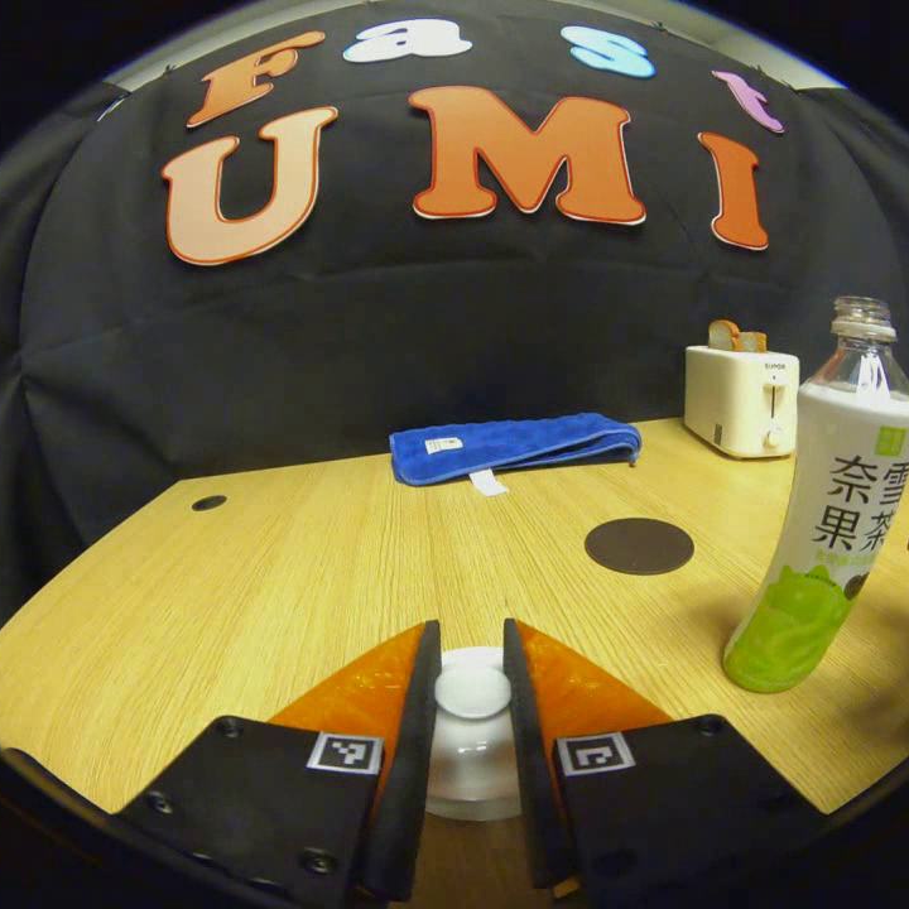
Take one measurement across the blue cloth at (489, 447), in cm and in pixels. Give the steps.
Actual size ≈ 35.5 cm
Edge pixels: (393, 459), (637, 431)
Apparent size = sqrt((637 - 393)^2 + (459 - 431)^2) = 246 px
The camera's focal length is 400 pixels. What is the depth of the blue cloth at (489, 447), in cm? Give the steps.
Depth = focal length * actual size / apparent size = 400 * 35.5 / 246 = 57.7 cm
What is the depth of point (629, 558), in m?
0.308
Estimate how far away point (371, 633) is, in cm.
25.0
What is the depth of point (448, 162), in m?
0.440
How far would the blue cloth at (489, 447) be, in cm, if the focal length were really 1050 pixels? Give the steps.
Depth = focal length * actual size / apparent size = 1050 * 35.5 / 246 = 151.5 cm
